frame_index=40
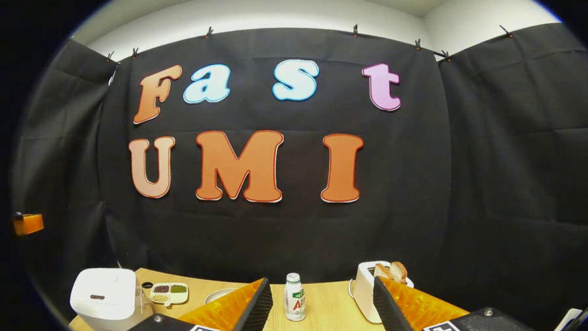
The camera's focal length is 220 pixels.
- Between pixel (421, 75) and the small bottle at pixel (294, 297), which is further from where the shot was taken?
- pixel (421, 75)
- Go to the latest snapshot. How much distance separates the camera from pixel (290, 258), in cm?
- 77.2 cm
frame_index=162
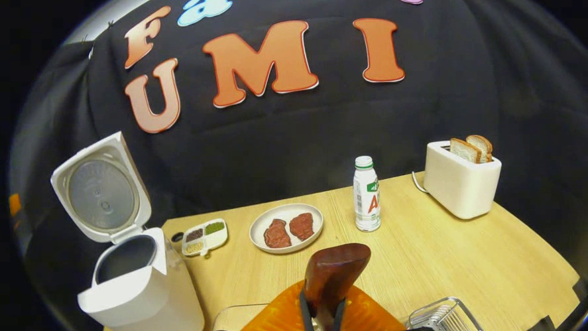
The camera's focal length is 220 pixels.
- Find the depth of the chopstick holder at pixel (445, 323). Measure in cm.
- 15.0 cm
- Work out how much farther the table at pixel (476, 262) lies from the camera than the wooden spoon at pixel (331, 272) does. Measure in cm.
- 16.0 cm
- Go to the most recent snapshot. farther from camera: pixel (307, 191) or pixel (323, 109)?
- pixel (307, 191)
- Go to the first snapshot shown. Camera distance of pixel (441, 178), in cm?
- 79.0 cm
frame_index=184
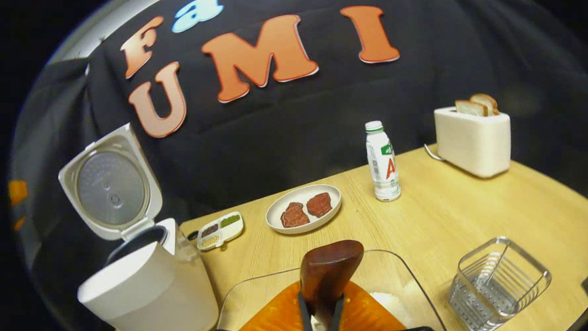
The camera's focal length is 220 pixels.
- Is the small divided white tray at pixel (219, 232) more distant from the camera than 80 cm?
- no
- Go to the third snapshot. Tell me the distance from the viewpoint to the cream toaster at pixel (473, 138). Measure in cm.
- 32.6 cm
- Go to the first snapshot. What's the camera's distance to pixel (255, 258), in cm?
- 77.6 cm
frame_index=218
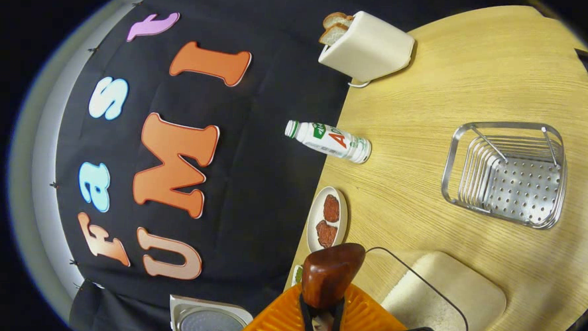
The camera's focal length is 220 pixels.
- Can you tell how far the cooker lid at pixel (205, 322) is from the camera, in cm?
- 35.7 cm
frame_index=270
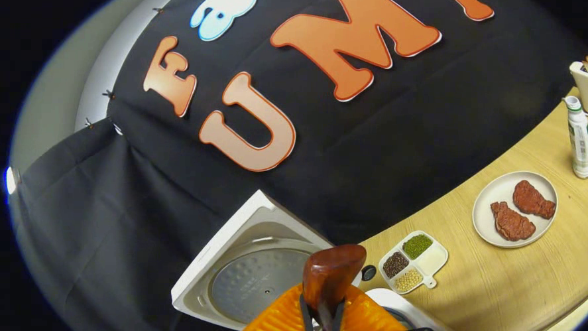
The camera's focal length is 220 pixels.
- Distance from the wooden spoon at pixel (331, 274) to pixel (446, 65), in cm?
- 56.9 cm
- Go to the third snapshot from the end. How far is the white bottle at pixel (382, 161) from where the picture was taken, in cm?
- 39.2 cm
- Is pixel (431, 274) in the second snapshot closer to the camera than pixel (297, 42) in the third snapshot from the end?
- yes
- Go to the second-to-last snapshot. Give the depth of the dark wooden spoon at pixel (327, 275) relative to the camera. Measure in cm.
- 8.2 cm
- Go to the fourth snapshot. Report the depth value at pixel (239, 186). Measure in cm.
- 71.0 cm
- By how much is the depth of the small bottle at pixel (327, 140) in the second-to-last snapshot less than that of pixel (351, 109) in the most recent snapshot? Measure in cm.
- 12.5 cm
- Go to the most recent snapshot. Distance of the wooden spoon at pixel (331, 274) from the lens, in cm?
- 8.3 cm
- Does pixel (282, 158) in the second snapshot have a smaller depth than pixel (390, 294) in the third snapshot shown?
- no
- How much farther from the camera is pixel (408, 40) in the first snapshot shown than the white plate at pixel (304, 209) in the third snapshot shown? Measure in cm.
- 45.2 cm
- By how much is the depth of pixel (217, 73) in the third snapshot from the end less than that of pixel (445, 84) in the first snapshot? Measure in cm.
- 22.2 cm
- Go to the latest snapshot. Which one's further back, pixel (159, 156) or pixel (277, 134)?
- pixel (159, 156)
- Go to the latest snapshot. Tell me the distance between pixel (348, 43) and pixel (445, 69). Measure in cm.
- 25.2 cm
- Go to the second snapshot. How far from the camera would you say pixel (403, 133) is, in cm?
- 65.7 cm
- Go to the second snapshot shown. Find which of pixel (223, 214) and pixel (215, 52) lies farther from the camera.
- pixel (223, 214)
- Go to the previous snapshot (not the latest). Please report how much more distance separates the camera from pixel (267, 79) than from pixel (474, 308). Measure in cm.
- 55.1 cm
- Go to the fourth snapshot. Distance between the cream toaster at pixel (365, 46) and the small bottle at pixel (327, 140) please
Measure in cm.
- 22.3 cm
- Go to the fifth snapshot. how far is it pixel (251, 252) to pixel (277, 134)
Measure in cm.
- 46.8 cm
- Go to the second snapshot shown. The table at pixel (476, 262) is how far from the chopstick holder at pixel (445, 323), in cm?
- 17.1 cm
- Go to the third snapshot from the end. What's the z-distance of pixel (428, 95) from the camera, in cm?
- 60.1 cm
